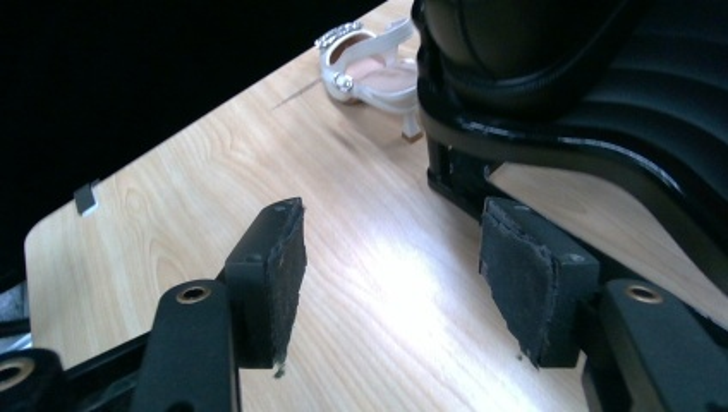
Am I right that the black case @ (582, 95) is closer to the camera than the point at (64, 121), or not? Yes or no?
Yes.

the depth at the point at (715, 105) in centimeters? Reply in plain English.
As far as I can tell, the point at (715, 105) is 15.9 centimeters from the camera.

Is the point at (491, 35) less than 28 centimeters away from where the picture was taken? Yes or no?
Yes.

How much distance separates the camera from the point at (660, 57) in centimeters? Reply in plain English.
As far as I can tell, the point at (660, 57) is 17.5 centimeters from the camera.

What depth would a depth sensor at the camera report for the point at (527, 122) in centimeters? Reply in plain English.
The point at (527, 122) appears at a camera distance of 19.3 centimeters.

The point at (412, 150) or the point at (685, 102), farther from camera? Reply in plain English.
Of the pair the point at (412, 150) and the point at (685, 102), the one farther out is the point at (412, 150).

